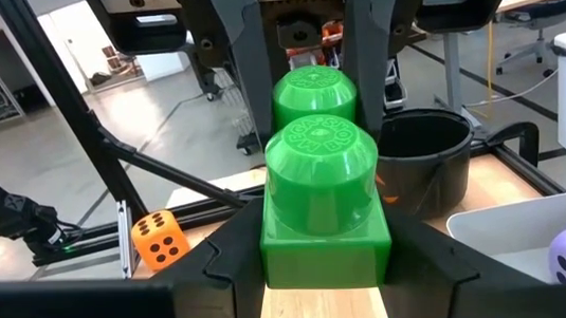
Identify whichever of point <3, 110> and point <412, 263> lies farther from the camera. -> Looks like point <3, 110>.
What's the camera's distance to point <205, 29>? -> Point <205, 29> sits about 14 cm away.
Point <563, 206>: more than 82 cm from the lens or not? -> No.
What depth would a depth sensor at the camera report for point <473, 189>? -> Maybe 58 cm.
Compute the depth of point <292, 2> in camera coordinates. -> About 15 cm from the camera.
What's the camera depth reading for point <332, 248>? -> It's about 8 cm away.
